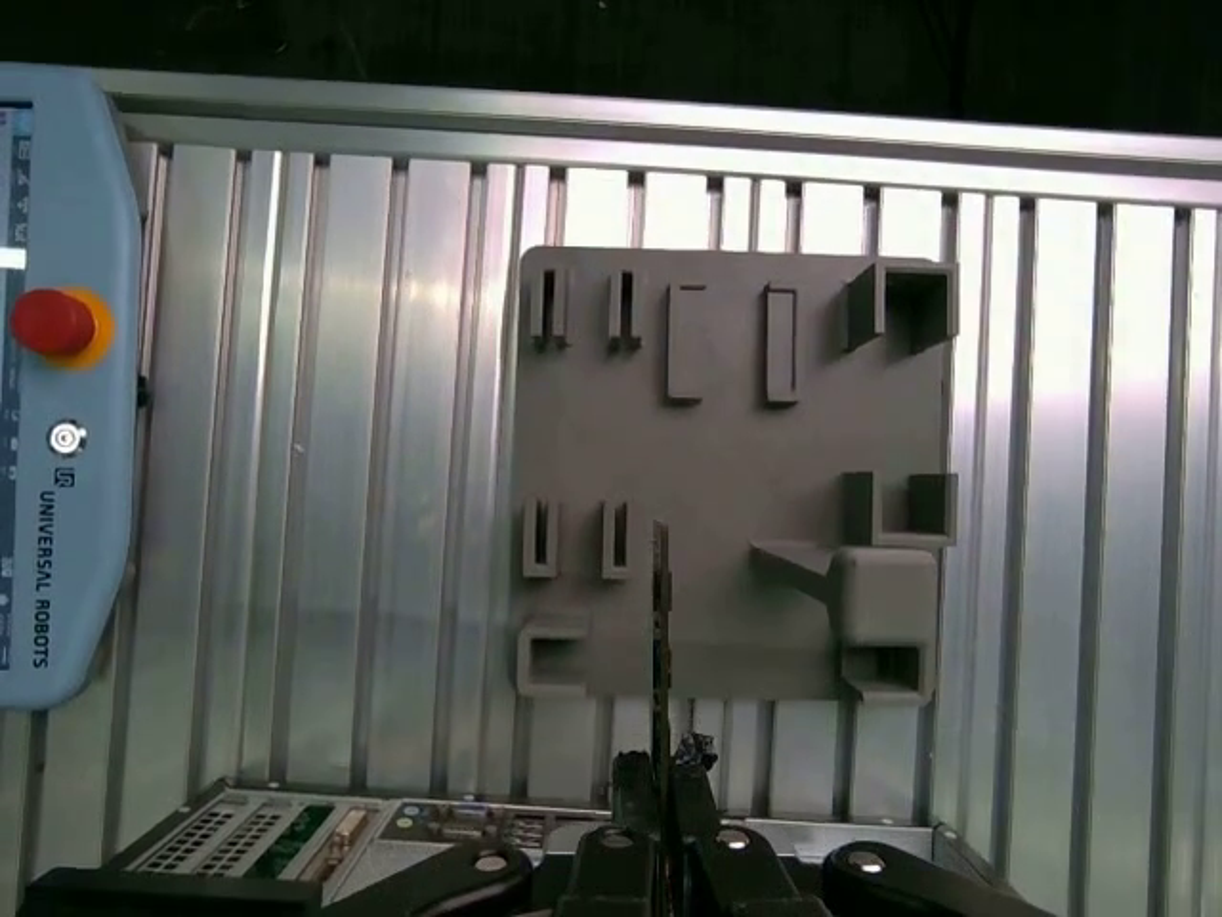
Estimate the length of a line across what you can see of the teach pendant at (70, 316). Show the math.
Real span ≈ 28.5 cm
Edge pixels: (70, 71), (70, 698)
Apparent span = 698 - 71 = 627 px
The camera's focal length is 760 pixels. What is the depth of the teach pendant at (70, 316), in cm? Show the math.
Depth = focal length * real span / apparent span = 760 * 28.5 / 627 = 34.5 cm
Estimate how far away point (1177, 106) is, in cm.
118.7
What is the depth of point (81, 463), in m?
0.34
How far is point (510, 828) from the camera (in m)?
0.33
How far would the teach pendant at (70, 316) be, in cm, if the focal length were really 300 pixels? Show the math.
Depth = focal length * real span / apparent span = 300 * 28.5 / 627 = 13.6 cm
